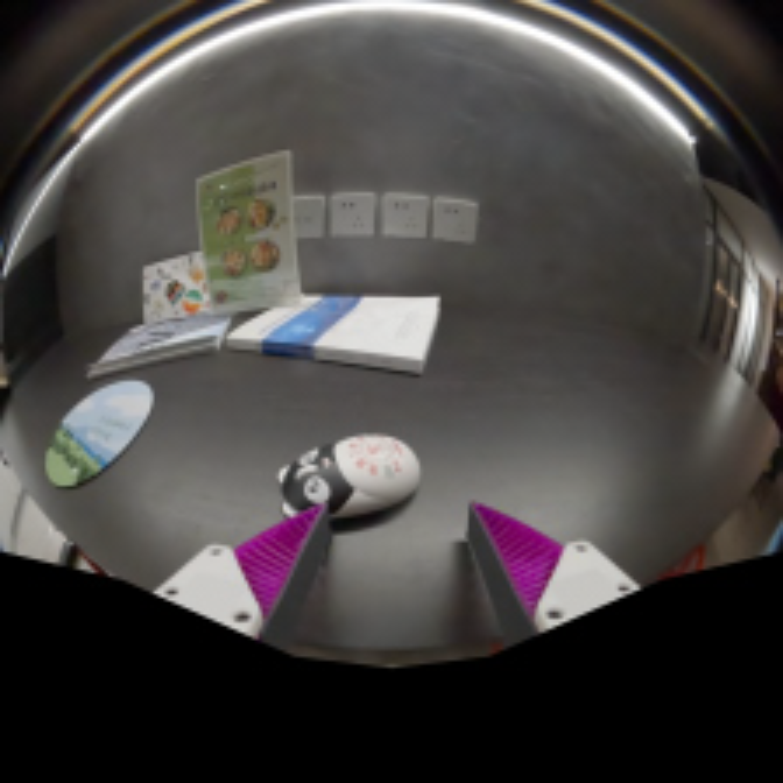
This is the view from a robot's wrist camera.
Query: Is the breadth of the white computer mouse at pixel (361, 473) smaller than 3.5 cm? Write 1 for yes and 0 for no.
Result: 0
Query: Where along the depth axis is the white computer mouse at pixel (361, 473), counting from the camera? Roughly is fine.
Result: 19 cm
